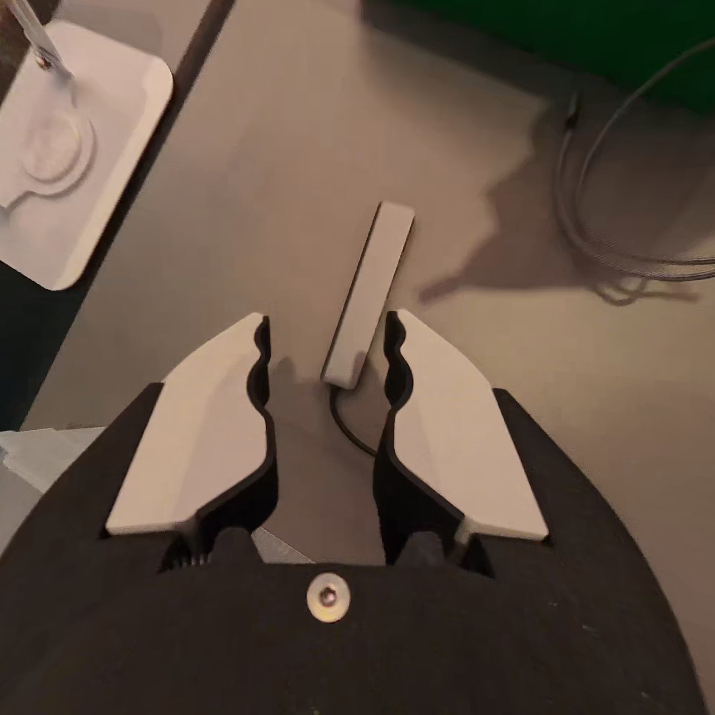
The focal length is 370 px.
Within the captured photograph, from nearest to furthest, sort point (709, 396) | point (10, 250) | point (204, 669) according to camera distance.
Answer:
point (204, 669) → point (709, 396) → point (10, 250)

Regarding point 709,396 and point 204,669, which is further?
point 709,396

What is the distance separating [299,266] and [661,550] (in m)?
0.299

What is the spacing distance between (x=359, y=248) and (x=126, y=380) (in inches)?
8.76

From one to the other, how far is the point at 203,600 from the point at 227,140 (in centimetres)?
33.3

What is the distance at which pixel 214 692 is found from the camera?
0.138 feet

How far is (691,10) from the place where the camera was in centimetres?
18.8

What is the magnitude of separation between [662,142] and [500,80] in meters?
0.114

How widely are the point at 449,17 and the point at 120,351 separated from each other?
14.45 inches

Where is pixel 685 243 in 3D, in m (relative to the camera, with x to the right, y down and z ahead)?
(0.205, -0.074, 0.244)

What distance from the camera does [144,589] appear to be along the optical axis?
0.049 metres

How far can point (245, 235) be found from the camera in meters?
0.284

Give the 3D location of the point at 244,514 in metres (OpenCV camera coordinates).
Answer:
(-0.022, 0.029, 0.070)

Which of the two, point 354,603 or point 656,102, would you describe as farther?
point 656,102

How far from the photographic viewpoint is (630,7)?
19.9 centimetres

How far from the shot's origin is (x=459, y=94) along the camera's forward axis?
0.869 ft

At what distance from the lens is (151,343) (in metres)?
0.294

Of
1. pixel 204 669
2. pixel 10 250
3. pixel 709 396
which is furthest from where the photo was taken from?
pixel 10 250

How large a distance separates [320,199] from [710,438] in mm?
299

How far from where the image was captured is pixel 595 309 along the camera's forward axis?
0.250 metres

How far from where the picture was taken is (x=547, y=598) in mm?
57

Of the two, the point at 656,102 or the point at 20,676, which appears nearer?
the point at 20,676

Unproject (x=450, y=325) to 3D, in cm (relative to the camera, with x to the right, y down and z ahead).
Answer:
(6.3, -2.5, 26.2)
